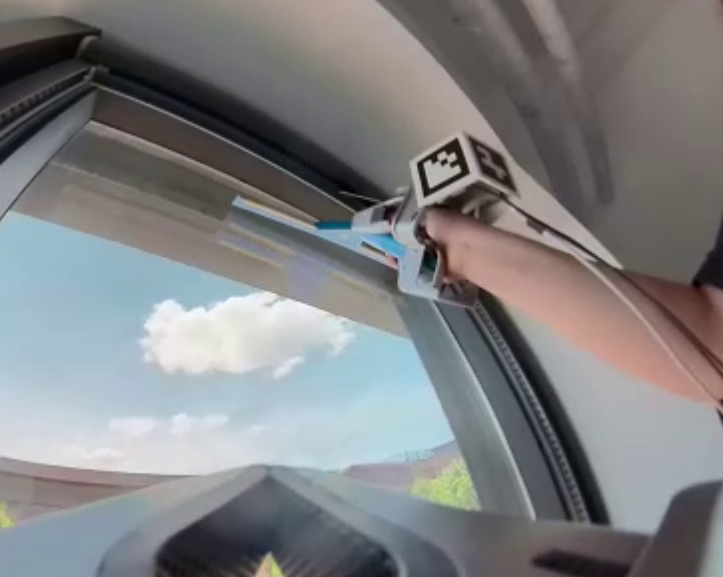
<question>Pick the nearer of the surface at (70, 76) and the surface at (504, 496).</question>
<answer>surface at (70, 76)</answer>
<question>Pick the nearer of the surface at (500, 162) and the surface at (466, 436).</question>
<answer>surface at (500, 162)</answer>
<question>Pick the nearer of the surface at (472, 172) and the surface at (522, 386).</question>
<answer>surface at (472, 172)</answer>
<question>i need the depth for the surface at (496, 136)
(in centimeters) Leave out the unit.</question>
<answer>69.2</answer>
